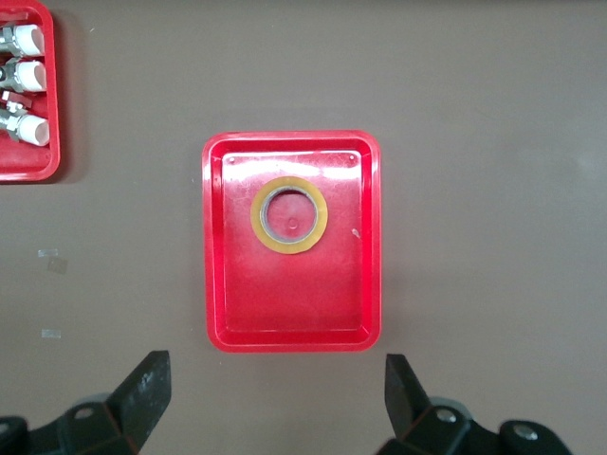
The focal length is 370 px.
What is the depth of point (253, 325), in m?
0.589
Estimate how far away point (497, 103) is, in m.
0.569
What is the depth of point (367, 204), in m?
0.568
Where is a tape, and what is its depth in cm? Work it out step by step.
Pixel: (279, 185)
Edge pixels: (250, 215), (327, 215)
Size in pixels = 327 − 250 = 77 px
Actual size ≈ 11.6 cm
Distance from the camera = focal length × actual size / size in pixels = 370 × 11.6 / 77 = 55.7 cm
